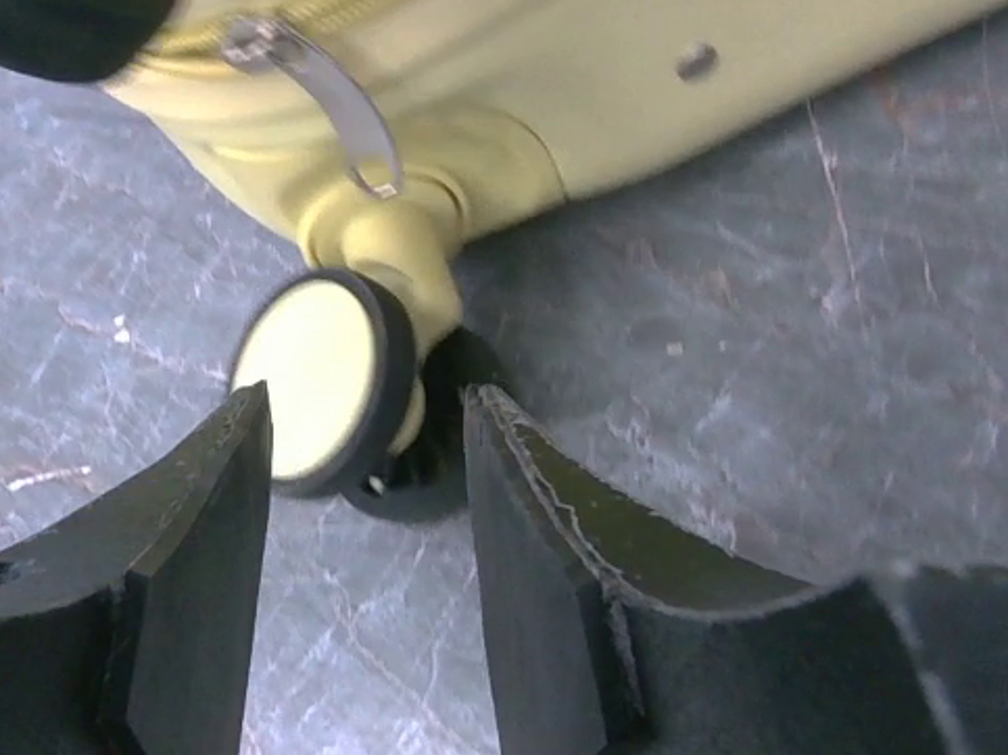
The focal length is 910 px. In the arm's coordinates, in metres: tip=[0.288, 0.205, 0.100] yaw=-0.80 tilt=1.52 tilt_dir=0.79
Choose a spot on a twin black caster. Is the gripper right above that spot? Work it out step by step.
Twin black caster: pixel (370, 436)
Going straight down, the gripper lands at: (506, 574)
Error right in the picture: about -0.014 m
Error up in the picture: about 0.014 m
Picture right, in the arm's axes = (cos(yaw), sin(yaw)) = (cos(-0.80), sin(-0.80)) = (0.697, -0.717)
Picture up, in the arm's axes = (-sin(yaw), cos(yaw)) = (0.717, 0.697)
Move = error right * picture right + error up * picture up = -0.014 * (0.697, -0.717) + 0.014 * (0.717, 0.697) = (0.000, 0.020) m
Goal = tip + move = (0.288, 0.205) + (0.000, 0.020) = (0.288, 0.225) m
Length of the move = sqrt(0.000^2 + 0.020^2) = 0.02000 m
Lined up (within 0.02 m)? 0.02000 >= 0.02, so no
